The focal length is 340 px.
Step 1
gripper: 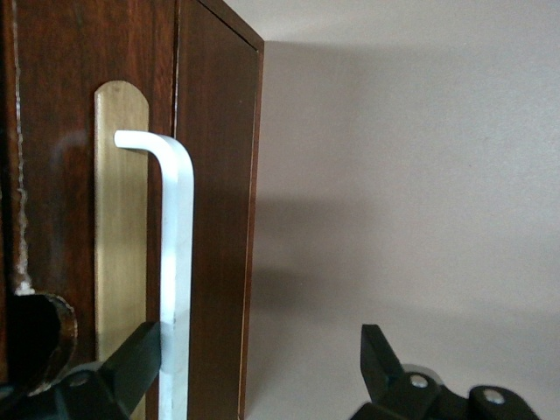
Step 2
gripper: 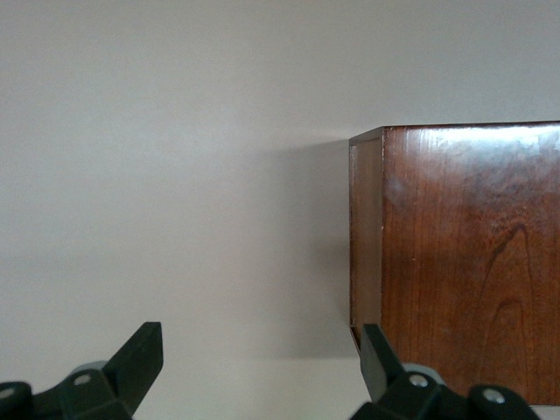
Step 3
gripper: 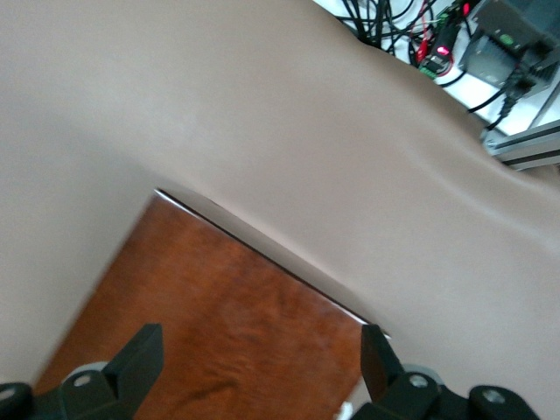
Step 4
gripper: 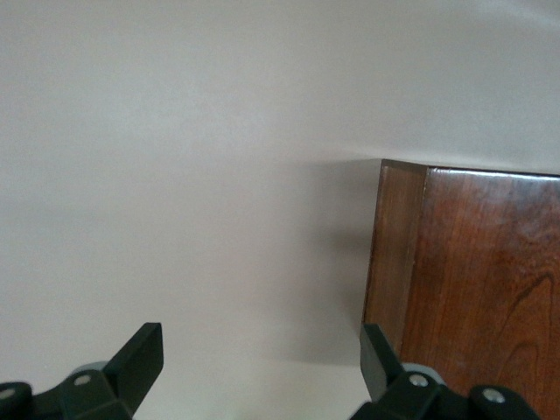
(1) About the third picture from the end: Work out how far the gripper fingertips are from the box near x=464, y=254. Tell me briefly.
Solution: About 31.6 cm from the box near x=464, y=254.
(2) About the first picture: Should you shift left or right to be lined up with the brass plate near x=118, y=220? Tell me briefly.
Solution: Going by the photo, left.
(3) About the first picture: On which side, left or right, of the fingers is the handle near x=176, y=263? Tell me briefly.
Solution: It's left for the handle near x=176, y=263.
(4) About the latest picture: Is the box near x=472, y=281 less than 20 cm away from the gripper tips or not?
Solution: no
